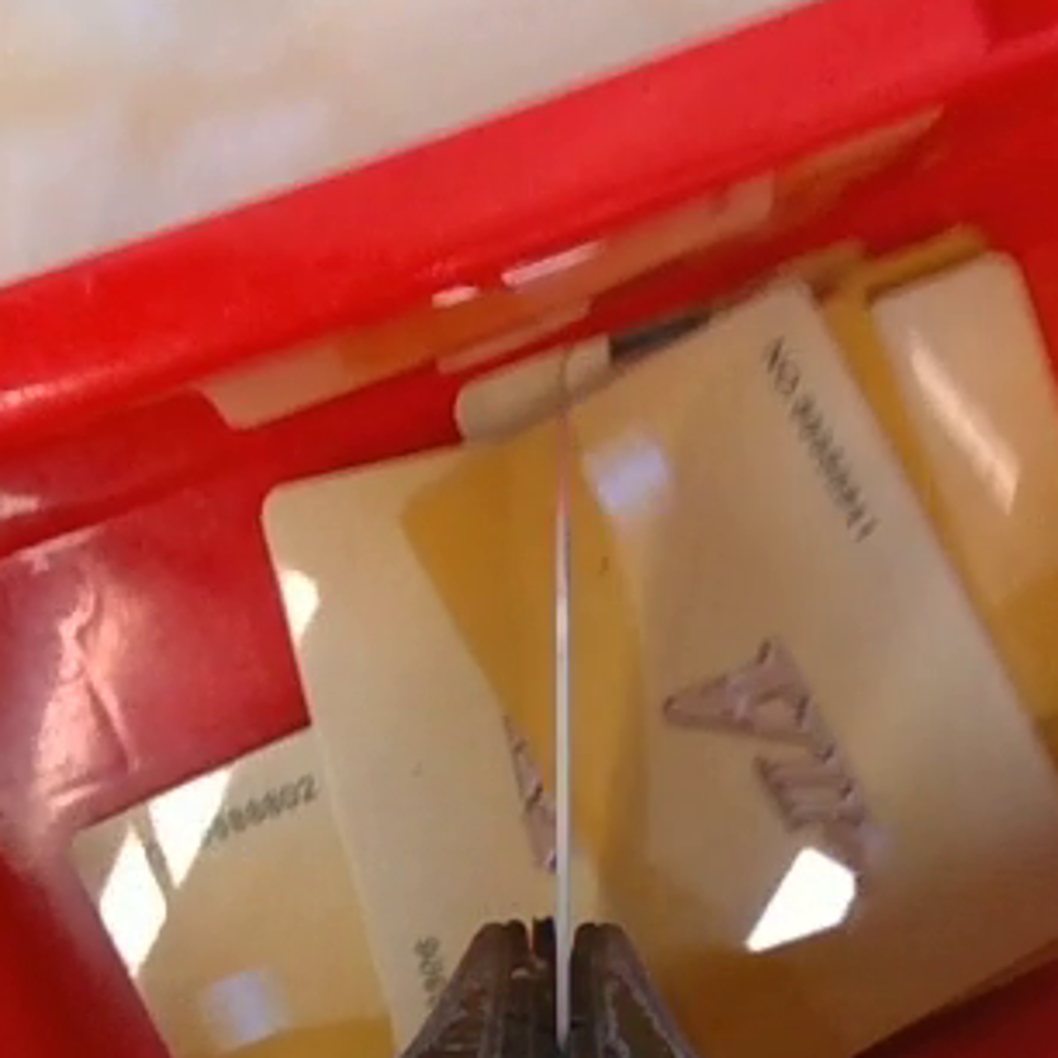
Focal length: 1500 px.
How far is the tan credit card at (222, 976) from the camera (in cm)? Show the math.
True span: about 2.7 cm
Edges: (149, 1011), (356, 915)
Span in pixels = sqrt((356 - 149)^2 + (1011 - 915)^2) = 228 px
Depth = focal length * true span / span in pixels = 1500 * 2.7 / 228 = 17.8 cm
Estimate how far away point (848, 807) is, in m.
0.174
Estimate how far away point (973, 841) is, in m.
0.177
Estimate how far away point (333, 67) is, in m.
0.172
